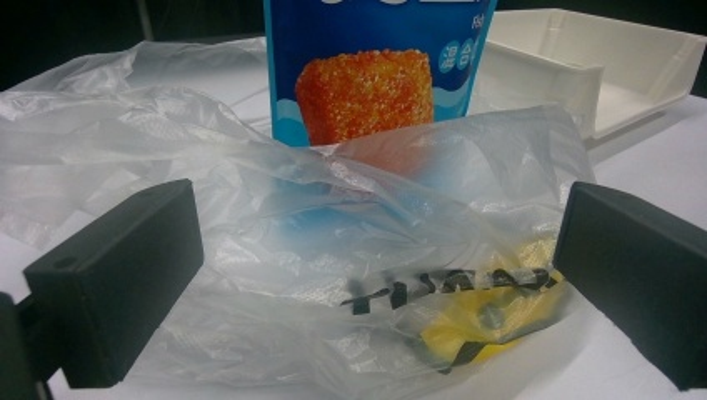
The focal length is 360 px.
Q1. I need the depth offset of the yellow packet at pixel (491,310) relative to point (357,175), please. Round it. Answer in a sentence.
A1. The yellow packet at pixel (491,310) is more remote from the camera than point (357,175) by 3 cm.

Q2. Tell me the distance between the yellow packet at pixel (491,310) and the bag at pixel (334,219). Round it. Answer in a sentence.
A2. The actual distance between the yellow packet at pixel (491,310) and the bag at pixel (334,219) is close to 8 cm.

Q3. Work out how far point (167,337) is from the camera's viewpoint. Round it. Answer in a sentence.
A3. The estimated depth of point (167,337) from the camera is 13 cm.

Q4. Could you estimate how far the bag at pixel (334,219) is from the camera? Round it. Answer in a sentence.
A4. The bag at pixel (334,219) lies at roughly 12 cm from the camera.

Q5. Need the farther of point (20,252) and point (624,300) from the camera. Answer in a sentence.
A5. Checking point (20,252) against point (624,300), the farther from the camera turns out to be point (20,252).

Q6. Which of the two, point (304,339) or point (512,352), is further from the camera? Answer in a sentence.
A6. Measured from the camera, the farther of point (304,339) and point (512,352) is point (512,352).

